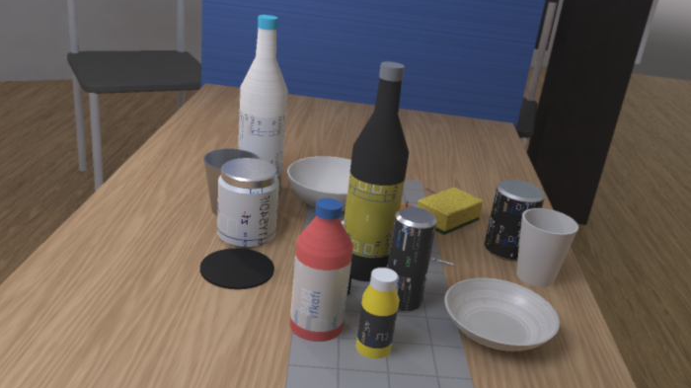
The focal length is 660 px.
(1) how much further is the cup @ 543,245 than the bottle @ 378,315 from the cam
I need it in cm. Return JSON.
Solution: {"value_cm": 17.7}
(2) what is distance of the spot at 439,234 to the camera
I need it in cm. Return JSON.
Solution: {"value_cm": 108.5}
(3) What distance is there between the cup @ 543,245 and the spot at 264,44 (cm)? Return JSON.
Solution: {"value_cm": 51.9}
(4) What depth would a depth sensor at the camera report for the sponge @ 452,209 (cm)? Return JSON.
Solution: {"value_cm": 108.3}
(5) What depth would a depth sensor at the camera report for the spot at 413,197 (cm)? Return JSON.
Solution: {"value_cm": 120.1}
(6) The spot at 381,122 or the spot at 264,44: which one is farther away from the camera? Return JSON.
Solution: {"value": "spot at 264,44"}
